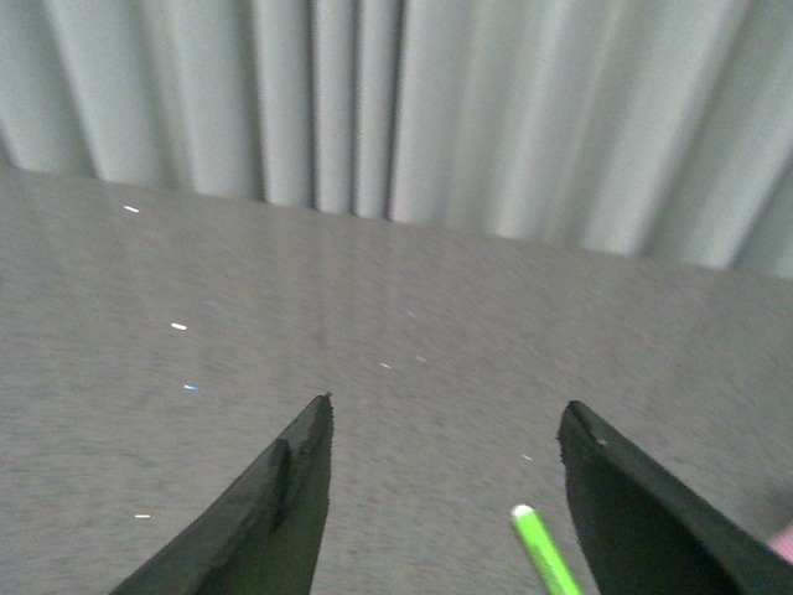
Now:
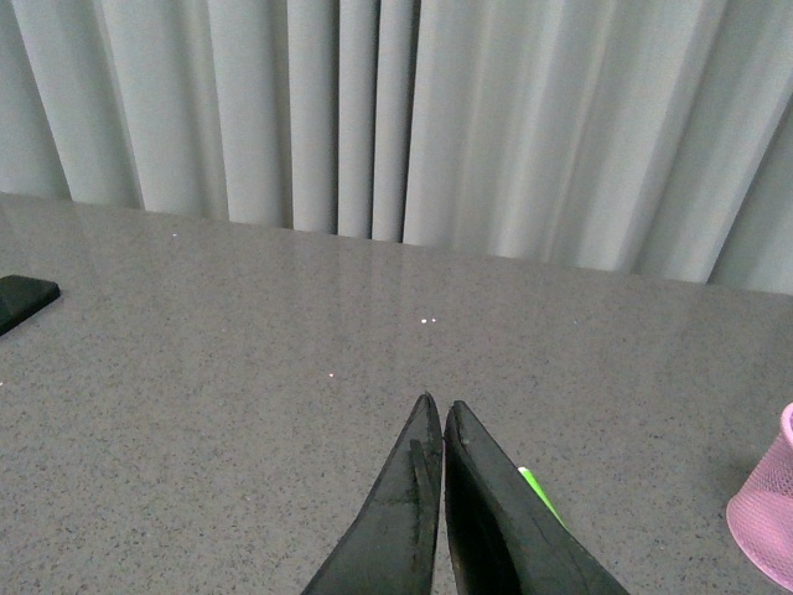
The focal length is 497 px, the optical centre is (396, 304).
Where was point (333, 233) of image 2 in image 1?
[313, 207]
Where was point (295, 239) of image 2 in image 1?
[269, 215]
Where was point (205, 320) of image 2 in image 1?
[158, 313]
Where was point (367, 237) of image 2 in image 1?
[350, 212]
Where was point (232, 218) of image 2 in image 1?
[198, 189]
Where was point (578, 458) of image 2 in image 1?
hidden
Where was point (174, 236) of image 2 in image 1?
[132, 210]
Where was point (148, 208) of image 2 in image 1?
[103, 177]
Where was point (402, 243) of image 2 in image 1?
[389, 220]
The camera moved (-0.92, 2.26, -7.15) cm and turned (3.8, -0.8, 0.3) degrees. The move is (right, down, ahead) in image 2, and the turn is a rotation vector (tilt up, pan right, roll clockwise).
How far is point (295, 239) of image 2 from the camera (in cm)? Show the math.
Same point in image 1: (269, 215)
Lens distortion: small
Corrected for the turn = (269, 215) rotated by (-3.8, 0.8, -0.3) degrees = (277, 250)
Shift in x = 277 - 295 = -18 px
Pixels from centre = 277 - 396 = -119 px
Depth = (focal length * move right - pixels from centre * move ahead) / shift = (497 * (-0.92) - (-119) * (-7.15)) / (-18) = (-457.24 - 850.85) / (-18) = -1308.09 / (-18) = 72.7 cm
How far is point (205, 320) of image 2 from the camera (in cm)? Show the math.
Same point in image 1: (158, 313)
Lens distortion: small
Corrected for the turn = (158, 313) rotated by (-3.8, 0.8, -0.3) degrees = (166, 347)
Shift in x = 166 - 205 = -39 px
Pixels from centre = 166 - 396 = -230 px
Depth = (focal length * move right - pixels from centre * move ahead) / shift = (497 * (-0.92) - (-230) * (-7.15)) / (-39) = (-457.24 - 1644.5) / (-39) = -2101.74 / (-39) = 53.9 cm
